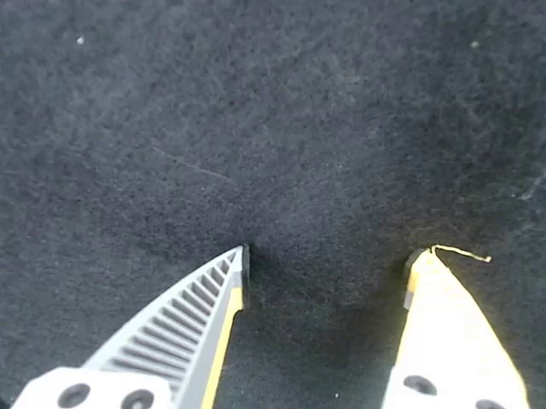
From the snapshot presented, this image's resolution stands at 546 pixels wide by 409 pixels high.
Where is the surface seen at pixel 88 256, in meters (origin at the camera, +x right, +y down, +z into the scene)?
(-0.070, 0.023, 0.156)

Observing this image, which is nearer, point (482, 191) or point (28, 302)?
point (482, 191)

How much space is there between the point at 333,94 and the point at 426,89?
0.03m

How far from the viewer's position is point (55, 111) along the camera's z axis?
0.14m

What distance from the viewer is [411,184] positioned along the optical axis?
0.12 m

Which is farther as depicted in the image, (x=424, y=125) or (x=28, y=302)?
(x=28, y=302)

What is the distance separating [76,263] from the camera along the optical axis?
15.8 cm

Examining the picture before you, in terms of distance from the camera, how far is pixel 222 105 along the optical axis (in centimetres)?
12.8

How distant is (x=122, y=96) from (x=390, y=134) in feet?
0.29

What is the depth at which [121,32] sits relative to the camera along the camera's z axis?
12.2cm

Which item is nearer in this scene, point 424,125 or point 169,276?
point 424,125

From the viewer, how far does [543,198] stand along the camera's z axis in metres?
0.12

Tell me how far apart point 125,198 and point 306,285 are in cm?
7.5

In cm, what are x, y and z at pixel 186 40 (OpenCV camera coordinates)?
(-2.4, -4.9, 12.0)

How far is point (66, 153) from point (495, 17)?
0.475ft

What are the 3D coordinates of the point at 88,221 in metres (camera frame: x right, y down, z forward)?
(-0.068, 0.009, 0.151)

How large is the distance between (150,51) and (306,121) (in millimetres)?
54

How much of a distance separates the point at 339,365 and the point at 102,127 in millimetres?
128

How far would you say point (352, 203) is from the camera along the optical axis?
0.13 m

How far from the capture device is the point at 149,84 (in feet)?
0.42

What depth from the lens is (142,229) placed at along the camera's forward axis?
0.15 meters
